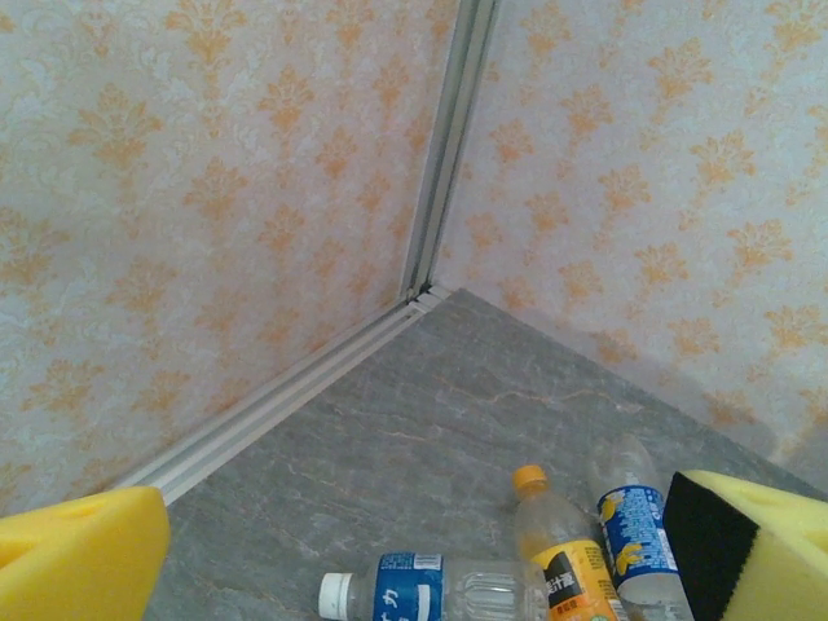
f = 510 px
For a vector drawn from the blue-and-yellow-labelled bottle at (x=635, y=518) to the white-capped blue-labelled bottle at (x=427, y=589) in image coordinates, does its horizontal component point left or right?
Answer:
Left.
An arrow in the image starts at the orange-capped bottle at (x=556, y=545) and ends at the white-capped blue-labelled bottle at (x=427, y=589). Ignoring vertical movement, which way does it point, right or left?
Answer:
Left.
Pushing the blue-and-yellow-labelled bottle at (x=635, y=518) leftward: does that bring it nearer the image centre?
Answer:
Yes.
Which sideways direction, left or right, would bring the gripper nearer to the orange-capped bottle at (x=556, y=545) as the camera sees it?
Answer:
Right.
